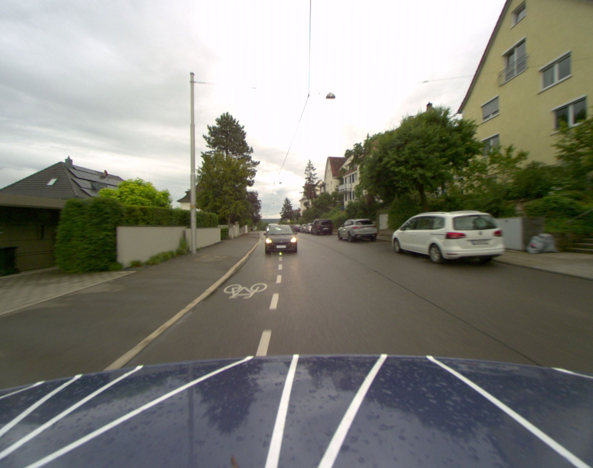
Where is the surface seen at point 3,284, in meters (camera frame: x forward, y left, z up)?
(7.47, 8.36, -1.42)

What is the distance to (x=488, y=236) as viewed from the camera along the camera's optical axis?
7683 millimetres

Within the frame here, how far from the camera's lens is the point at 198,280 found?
25.0ft

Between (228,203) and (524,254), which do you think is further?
(228,203)

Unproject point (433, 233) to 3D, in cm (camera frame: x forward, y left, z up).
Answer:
(862, -453, 2)

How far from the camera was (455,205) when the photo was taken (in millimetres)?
16844

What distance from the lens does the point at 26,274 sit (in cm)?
912

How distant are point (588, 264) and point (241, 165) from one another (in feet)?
94.2

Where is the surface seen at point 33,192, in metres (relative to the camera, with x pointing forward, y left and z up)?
(27.50, 28.01, 4.46)

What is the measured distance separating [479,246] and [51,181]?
38985mm

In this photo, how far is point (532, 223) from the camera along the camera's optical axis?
31.7 ft

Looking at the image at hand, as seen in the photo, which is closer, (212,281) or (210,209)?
(212,281)

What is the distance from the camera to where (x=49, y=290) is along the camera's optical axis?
6.42 meters

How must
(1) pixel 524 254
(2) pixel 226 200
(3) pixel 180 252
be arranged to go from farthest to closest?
(2) pixel 226 200
(3) pixel 180 252
(1) pixel 524 254

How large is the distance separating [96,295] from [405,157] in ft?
54.6

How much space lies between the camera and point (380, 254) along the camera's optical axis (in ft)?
38.0

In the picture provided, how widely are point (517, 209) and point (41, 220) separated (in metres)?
19.5

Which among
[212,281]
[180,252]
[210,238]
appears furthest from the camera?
[210,238]

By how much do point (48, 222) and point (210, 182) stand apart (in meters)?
21.8

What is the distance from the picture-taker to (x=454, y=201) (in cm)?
1751

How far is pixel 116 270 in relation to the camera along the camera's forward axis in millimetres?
8146

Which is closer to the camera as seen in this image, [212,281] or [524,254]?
[212,281]

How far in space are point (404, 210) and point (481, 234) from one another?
12.4 meters
